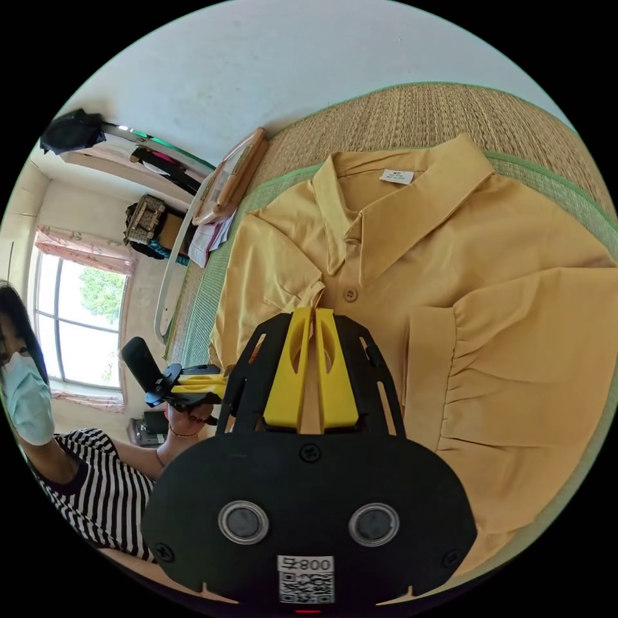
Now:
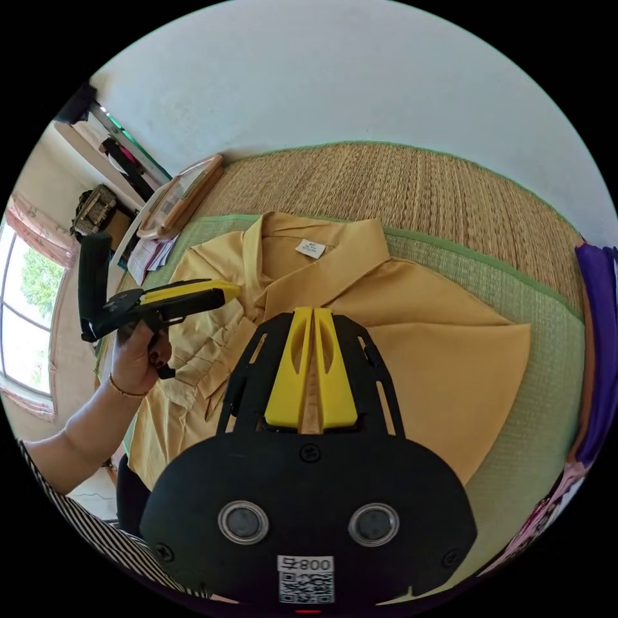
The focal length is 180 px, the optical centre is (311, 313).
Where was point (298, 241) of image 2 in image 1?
[379, 172]
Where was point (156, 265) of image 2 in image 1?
[218, 243]
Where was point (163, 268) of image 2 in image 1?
[225, 243]
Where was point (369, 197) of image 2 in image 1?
[441, 125]
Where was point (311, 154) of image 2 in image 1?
[360, 102]
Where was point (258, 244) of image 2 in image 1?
[335, 181]
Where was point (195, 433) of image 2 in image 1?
hidden
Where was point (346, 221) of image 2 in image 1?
[427, 147]
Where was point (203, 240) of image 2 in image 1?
[264, 204]
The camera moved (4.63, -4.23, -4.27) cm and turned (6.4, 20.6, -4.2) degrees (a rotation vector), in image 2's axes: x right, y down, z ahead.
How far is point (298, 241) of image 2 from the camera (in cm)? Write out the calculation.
In image 1: (379, 172)
Lens distortion: too large to triangulate
Depth by eye ≈ 26.4 cm
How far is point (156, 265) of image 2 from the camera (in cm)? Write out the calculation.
In image 1: (218, 243)
Lens distortion: too large to triangulate
Depth by eye ≈ 42.2 cm
